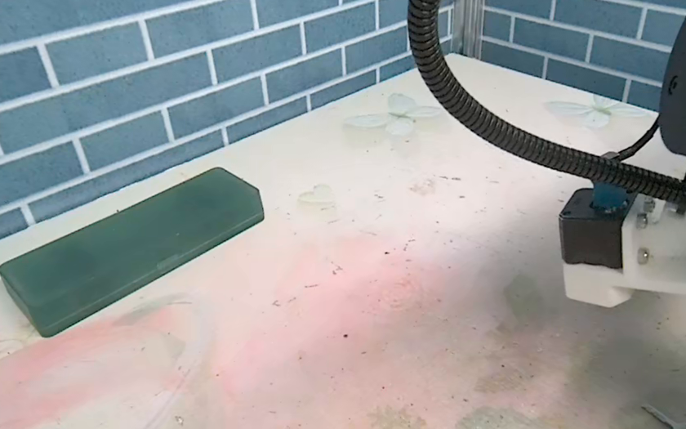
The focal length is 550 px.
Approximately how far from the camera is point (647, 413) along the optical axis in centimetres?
30.7

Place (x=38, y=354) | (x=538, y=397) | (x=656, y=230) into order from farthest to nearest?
1. (x=38, y=354)
2. (x=538, y=397)
3. (x=656, y=230)

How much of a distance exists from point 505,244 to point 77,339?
332mm

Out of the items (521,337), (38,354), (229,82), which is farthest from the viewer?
(229,82)

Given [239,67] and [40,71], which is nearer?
[40,71]

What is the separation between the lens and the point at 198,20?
1.962 ft

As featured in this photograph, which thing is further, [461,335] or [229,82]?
[229,82]

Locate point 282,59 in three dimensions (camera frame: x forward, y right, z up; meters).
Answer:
(0.684, -0.069, 0.167)

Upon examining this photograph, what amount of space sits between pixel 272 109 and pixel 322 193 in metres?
0.20

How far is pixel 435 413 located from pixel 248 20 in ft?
1.53

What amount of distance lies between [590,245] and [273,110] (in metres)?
0.51

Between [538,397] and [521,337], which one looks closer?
[538,397]

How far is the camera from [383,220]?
49.1cm

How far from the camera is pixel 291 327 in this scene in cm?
39.2

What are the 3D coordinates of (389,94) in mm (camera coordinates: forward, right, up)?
(720, 62, 138)

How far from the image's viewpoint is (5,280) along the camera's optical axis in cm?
41.8

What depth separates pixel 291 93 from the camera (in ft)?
2.33

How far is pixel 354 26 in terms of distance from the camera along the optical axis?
73.8cm

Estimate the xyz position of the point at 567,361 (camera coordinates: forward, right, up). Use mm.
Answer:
(344, 149, -92)

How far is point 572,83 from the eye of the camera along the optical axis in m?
0.78

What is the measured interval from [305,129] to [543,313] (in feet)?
1.19

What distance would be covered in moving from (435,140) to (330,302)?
0.27m

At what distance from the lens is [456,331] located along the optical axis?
0.37 metres
